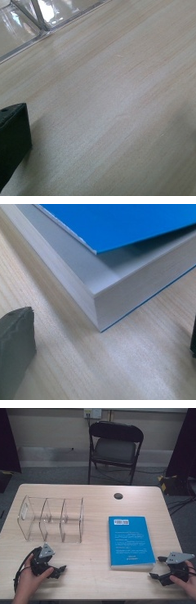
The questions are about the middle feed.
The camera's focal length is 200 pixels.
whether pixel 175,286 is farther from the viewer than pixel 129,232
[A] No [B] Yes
B
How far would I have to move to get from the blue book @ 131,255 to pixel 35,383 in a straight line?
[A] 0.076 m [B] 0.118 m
A
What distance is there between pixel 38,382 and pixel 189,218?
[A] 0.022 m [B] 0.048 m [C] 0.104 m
C
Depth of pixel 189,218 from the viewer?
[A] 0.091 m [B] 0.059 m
A
